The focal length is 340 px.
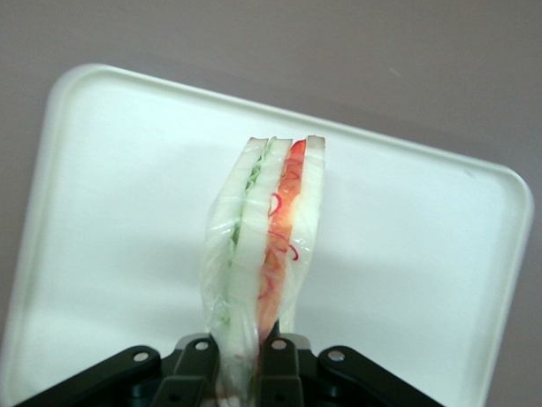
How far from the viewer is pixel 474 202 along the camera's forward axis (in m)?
0.28

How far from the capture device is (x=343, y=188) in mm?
271

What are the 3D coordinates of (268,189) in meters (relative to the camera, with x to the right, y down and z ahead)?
(-0.001, -0.006, 0.140)

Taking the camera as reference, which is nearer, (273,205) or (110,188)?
(273,205)

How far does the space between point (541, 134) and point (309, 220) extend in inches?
10.73

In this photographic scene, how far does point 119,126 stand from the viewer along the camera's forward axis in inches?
9.88

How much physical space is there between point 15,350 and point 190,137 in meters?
0.20

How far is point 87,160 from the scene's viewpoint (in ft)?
0.82

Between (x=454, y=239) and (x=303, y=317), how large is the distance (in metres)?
0.14

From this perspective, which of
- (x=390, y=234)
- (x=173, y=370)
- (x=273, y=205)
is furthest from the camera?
(x=390, y=234)

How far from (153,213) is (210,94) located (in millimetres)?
98

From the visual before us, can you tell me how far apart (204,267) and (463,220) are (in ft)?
0.80

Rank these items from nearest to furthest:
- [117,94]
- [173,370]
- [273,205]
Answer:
[173,370]
[273,205]
[117,94]

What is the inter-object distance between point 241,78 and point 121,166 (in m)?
0.11

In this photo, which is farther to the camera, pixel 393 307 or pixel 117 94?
pixel 393 307

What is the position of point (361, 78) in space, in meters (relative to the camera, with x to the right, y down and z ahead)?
(0.071, -0.099, 0.270)

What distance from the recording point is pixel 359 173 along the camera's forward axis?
27.2 centimetres

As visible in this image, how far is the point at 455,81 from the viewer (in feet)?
0.91

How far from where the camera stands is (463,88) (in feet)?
0.92

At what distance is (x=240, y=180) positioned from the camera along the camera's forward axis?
0.483 ft

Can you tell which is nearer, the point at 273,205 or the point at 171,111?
the point at 273,205

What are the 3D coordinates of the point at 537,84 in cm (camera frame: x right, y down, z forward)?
(22.5, -10.0, 28.6)

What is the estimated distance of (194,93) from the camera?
0.837 ft
